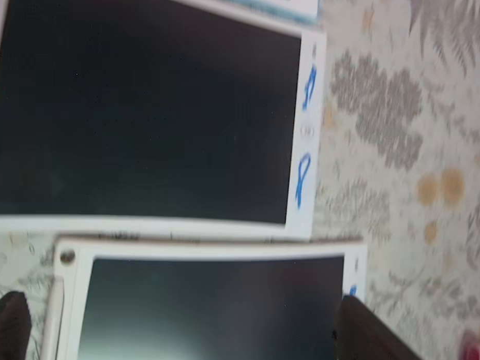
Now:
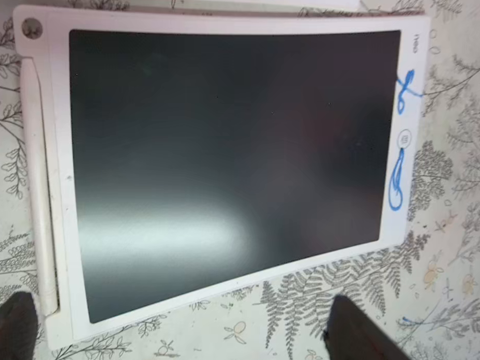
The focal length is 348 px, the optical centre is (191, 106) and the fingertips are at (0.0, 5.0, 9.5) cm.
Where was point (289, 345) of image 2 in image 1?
out of view
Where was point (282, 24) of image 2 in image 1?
[252, 250]
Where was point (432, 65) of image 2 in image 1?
[371, 280]
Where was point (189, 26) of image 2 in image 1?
[182, 252]
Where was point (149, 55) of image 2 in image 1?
[149, 275]
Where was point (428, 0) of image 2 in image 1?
[365, 228]
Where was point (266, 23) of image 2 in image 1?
[240, 249]
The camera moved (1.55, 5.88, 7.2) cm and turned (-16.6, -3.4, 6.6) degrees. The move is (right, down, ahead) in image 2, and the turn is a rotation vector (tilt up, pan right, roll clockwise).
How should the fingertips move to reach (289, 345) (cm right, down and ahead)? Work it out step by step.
Match in image 1: out of view, so can't triangulate
Depth ≈ 24.3 cm
Right of the camera ≈ 6.9 cm
Down from the camera ≈ 15.6 cm
Offset = (right, down, depth) − fingertips = (6.9, 15.6, 24.3) − (0.0, 5.0, 9.5) = (6.9, 10.6, 14.8) cm
Between the fingers? no
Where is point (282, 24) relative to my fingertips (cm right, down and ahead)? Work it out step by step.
Match in image 1: (252, 250)
Lens distortion: small, but non-square pixels can throw off triangulation
Depth ≈ 19.5 cm
Right of the camera ≈ 5.1 cm
Down from the camera ≈ -4.3 cm
Offset = (right, down, depth) − fingertips = (5.1, -4.3, 19.5) − (0.0, 5.0, 9.5) = (5.1, -9.3, 10.0) cm
Between the fingers? no
